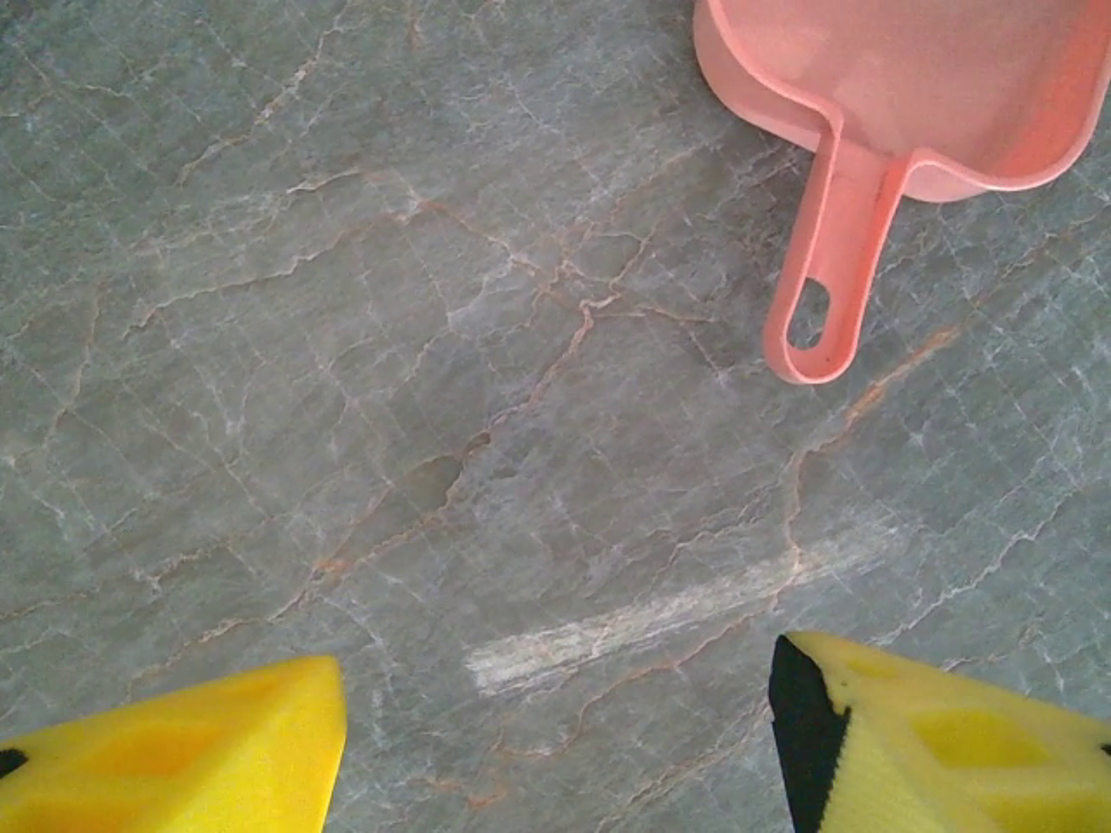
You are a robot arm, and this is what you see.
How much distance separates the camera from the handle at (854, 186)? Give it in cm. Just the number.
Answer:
20.6
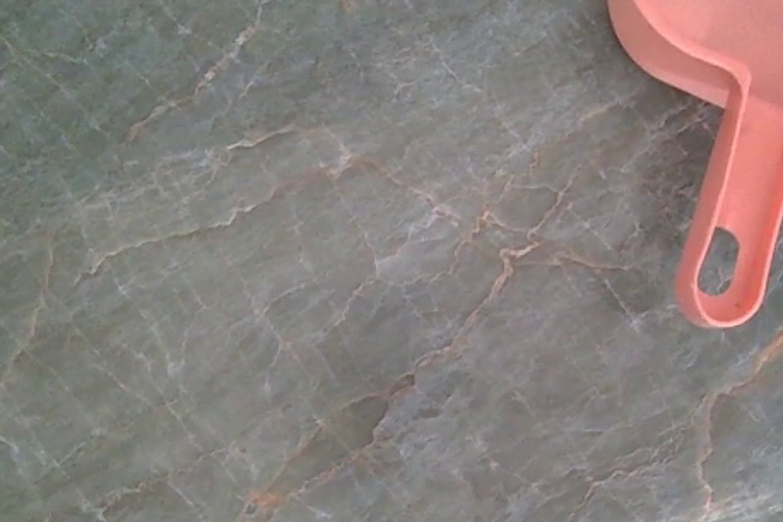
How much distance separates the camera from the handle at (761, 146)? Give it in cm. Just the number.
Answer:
21.4
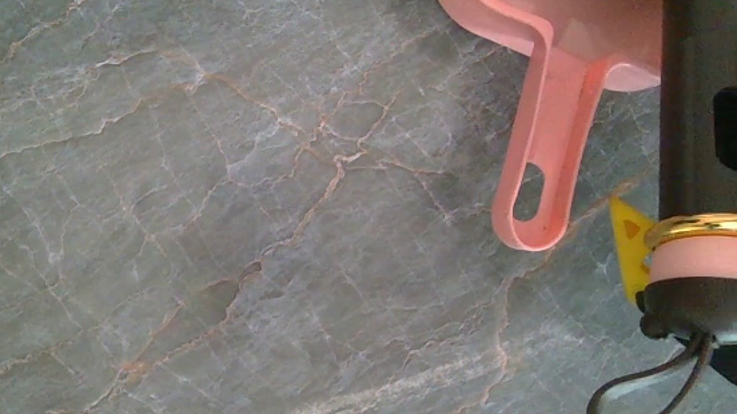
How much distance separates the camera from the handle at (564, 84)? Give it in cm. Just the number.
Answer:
20.6
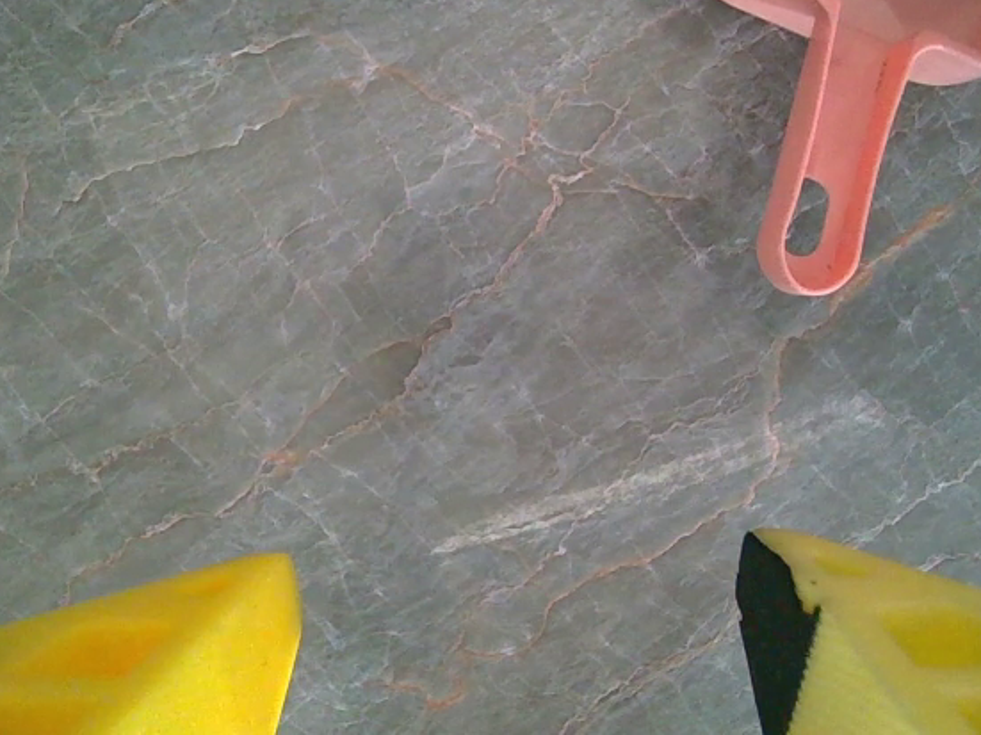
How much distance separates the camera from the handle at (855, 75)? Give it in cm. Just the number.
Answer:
19.4
